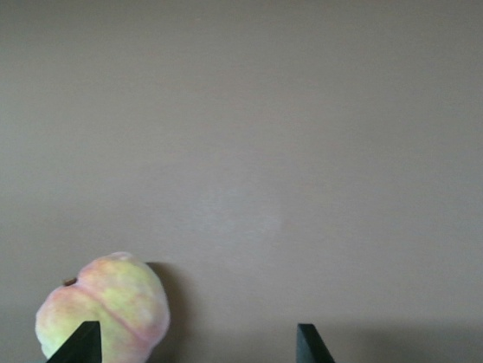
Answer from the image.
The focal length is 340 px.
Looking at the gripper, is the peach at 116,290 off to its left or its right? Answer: That's left.
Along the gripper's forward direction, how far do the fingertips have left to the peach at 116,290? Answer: 28 mm in the pointing direction.
